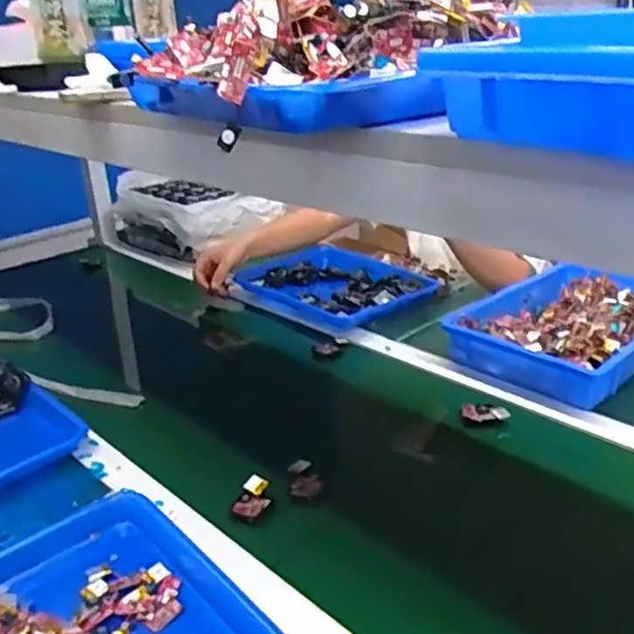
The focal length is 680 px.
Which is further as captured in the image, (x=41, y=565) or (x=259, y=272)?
(x=259, y=272)

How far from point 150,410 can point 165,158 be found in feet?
1.469

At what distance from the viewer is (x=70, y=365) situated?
3.816 feet

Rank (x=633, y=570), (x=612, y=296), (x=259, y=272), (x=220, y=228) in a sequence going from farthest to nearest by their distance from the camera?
(x=220, y=228), (x=259, y=272), (x=612, y=296), (x=633, y=570)

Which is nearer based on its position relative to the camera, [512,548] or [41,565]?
[41,565]

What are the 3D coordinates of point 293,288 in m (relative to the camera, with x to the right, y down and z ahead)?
(-0.042, -0.052, 1.234)

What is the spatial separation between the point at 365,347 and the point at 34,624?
1.937ft

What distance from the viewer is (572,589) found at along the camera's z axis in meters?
0.752

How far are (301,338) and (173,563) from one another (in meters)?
0.473

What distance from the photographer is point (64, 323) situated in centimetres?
139.3

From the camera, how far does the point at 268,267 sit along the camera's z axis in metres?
1.279

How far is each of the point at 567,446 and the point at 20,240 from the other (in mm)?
1606

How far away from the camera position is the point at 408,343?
1.041 meters

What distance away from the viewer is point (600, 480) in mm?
775

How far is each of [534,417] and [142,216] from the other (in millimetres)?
966

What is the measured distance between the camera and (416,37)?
41.3 cm

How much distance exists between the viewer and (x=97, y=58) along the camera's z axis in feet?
2.142

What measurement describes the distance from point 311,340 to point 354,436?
170mm

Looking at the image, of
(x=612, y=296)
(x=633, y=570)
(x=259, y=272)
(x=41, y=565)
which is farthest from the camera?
(x=259, y=272)

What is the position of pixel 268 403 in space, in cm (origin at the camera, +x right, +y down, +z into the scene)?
(-6.8, 12.3, 99.1)

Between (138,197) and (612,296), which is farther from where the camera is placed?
(138,197)

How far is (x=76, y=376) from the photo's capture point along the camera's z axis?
1.179 metres

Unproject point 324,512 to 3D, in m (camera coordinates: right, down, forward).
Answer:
(0.008, 0.201, 0.715)
